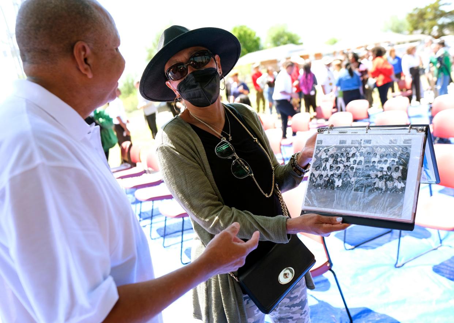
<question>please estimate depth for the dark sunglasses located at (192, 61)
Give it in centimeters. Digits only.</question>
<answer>132.2</answer>
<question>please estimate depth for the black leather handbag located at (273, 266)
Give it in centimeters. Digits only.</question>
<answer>131.3</answer>
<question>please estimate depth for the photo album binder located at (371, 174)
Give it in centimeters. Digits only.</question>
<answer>114.8</answer>
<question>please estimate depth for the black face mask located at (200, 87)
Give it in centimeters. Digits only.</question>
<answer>130.9</answer>
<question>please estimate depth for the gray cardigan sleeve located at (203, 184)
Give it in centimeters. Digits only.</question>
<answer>122.0</answer>
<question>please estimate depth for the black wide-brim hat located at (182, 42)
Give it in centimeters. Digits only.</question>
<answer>128.3</answer>
